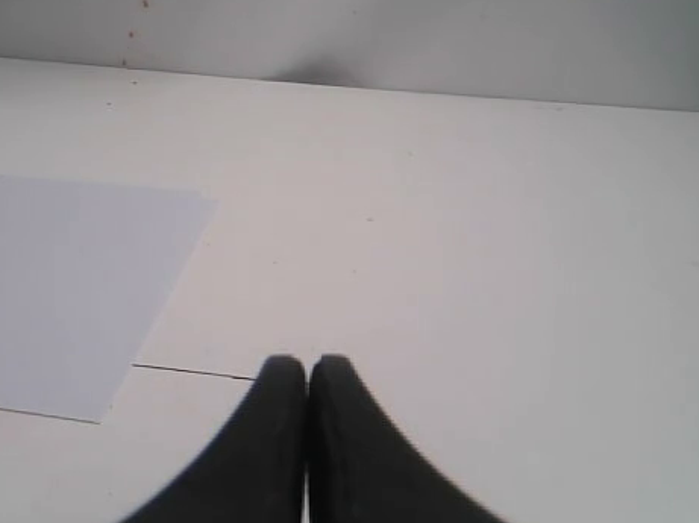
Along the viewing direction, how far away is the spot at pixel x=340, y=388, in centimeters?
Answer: Its depth is about 10.3 cm.
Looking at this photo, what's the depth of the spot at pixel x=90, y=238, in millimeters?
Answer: Depth: 461 mm.
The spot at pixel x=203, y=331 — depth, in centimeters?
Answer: 39.9 cm or so.
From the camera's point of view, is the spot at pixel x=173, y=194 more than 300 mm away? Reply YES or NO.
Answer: YES
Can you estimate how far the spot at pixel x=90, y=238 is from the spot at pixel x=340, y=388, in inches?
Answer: Best guess: 15.5 in.
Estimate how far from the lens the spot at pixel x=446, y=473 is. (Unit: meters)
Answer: Roughly 0.336 m from the viewpoint.
